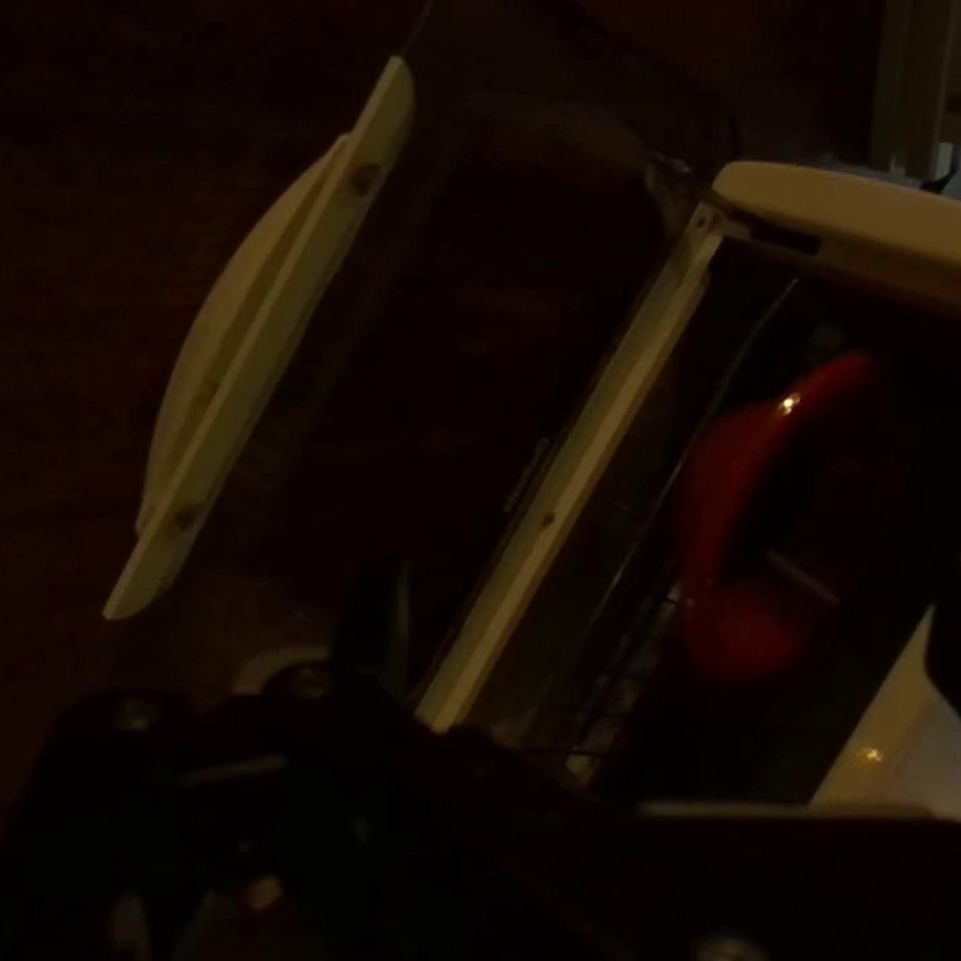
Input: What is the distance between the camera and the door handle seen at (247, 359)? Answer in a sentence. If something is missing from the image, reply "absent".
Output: The depth is 301 millimeters.
